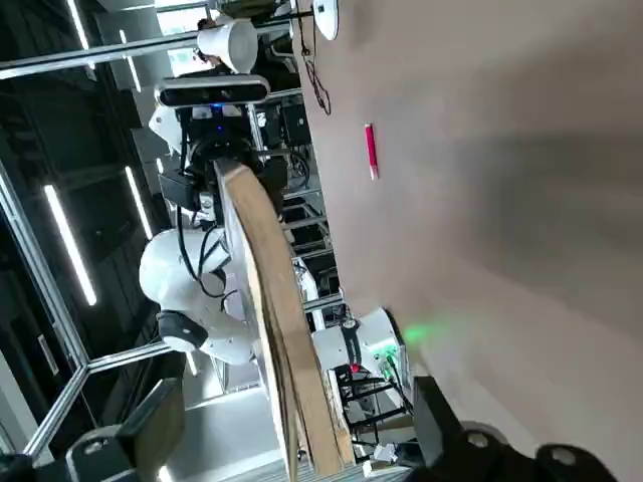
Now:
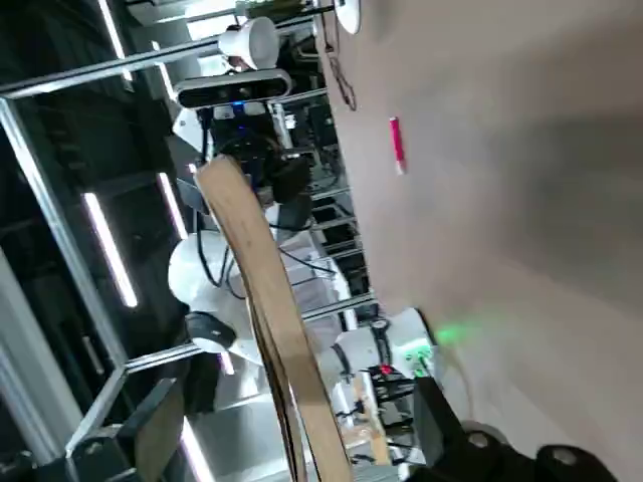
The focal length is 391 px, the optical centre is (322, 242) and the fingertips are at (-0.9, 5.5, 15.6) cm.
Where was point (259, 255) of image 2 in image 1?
[272, 252]
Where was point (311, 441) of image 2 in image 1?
[308, 427]
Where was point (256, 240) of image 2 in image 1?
[270, 238]
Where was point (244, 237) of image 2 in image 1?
[260, 235]
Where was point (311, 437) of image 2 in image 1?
[308, 423]
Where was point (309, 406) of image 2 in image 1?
[309, 396]
